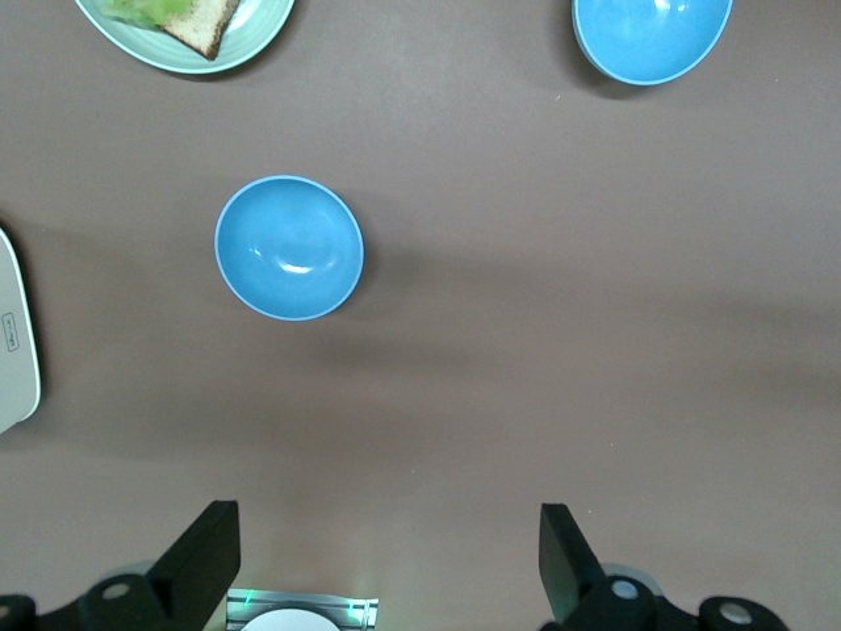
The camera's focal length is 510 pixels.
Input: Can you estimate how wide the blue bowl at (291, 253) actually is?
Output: Roughly 13.3 centimeters.
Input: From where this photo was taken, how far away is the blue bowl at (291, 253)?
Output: Roughly 50.0 centimeters.
